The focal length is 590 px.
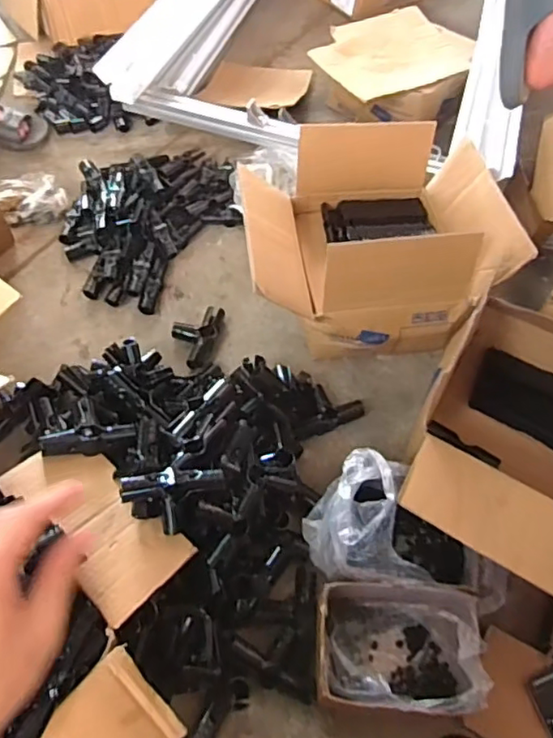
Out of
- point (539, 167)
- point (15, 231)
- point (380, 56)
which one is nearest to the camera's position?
point (15, 231)

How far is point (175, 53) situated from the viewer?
142.3cm

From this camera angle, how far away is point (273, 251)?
39.74 inches

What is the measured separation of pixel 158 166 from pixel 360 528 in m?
0.93

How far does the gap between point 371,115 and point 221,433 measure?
1052 millimetres

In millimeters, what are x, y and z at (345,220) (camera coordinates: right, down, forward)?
(138, -299, 1179)

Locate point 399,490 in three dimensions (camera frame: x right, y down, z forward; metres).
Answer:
(0.171, 0.169, 0.817)

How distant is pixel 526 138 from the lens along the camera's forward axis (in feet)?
4.39

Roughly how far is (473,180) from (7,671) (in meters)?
1.04

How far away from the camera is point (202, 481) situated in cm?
77.6

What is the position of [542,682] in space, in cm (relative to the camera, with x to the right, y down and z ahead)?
(36.6, 43.2, 80.7)

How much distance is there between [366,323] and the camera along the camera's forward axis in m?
1.03

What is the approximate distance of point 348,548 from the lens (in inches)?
31.38

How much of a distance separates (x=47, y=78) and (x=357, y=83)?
2.600 ft

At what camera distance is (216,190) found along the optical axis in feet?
4.26

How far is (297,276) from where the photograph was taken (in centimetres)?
104.6

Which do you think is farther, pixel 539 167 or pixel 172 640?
pixel 539 167

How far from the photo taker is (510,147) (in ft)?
4.00

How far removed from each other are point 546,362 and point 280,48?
126.2 centimetres

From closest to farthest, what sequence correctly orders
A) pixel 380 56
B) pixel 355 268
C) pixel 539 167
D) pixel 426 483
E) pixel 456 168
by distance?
pixel 426 483 < pixel 355 268 < pixel 456 168 < pixel 539 167 < pixel 380 56

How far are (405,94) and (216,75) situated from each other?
521 millimetres

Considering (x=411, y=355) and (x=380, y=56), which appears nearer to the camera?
(x=411, y=355)
